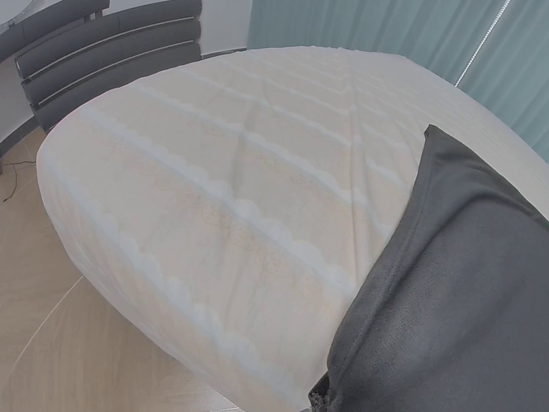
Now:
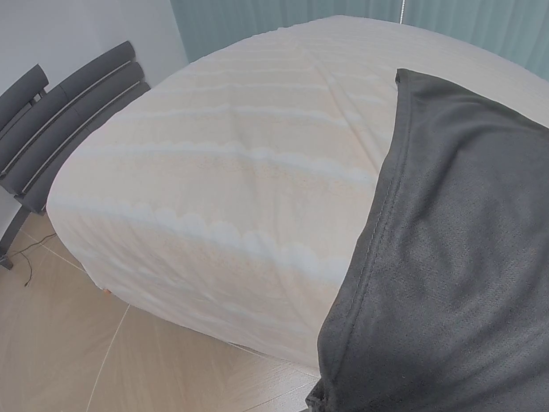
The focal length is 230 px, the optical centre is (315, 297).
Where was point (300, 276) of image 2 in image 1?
[236, 368]
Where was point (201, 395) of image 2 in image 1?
[132, 384]
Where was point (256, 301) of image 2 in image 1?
[194, 360]
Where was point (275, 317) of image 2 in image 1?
[210, 376]
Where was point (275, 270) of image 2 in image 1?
[215, 352]
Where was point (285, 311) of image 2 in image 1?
[219, 380]
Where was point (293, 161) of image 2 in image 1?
[273, 234]
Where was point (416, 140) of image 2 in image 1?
[411, 249]
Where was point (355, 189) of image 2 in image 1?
[323, 294]
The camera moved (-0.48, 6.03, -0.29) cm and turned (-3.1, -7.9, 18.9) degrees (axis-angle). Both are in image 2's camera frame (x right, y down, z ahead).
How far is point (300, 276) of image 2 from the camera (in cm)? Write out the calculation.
In image 1: (236, 368)
Lens distortion: small
Corrected for the turn = (236, 368) rotated by (3.1, 7.9, -18.9) degrees = (294, 369)
Parallax in y = 369 − 276 = 93 px
Pixels from centre = 369 − 297 = 72 px
Depth = (focal length × move down − pixels from centre × move ahead) / parallax = (230 × 6.03 − 72 × (-0.29)) / 93 = (1386.9 − (-20.88)) / 93 = 1407.78 / 93 = 15.1 cm
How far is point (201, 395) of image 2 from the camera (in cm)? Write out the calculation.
In image 1: (132, 384)
Lens distortion: too large to triangulate
Depth ≈ 50.1 cm
